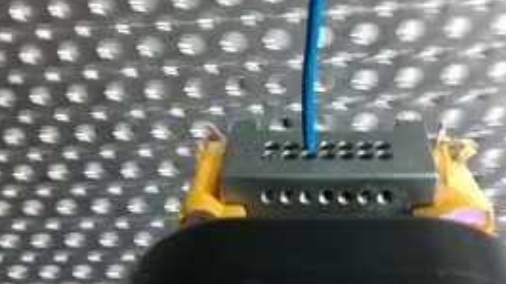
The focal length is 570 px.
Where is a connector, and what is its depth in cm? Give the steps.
Location: (331, 161)
Edges: (222, 168), (436, 170)
Span in the image = sqrt((436 - 222)^2 + (170 - 168)^2) = 214 px
True span: about 4.7 cm
Distance = focal length * true span / span in the image = 570 * 4.7 / 214 = 12.5 cm
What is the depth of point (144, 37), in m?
0.268
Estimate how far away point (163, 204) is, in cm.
30.3
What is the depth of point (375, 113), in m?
0.270
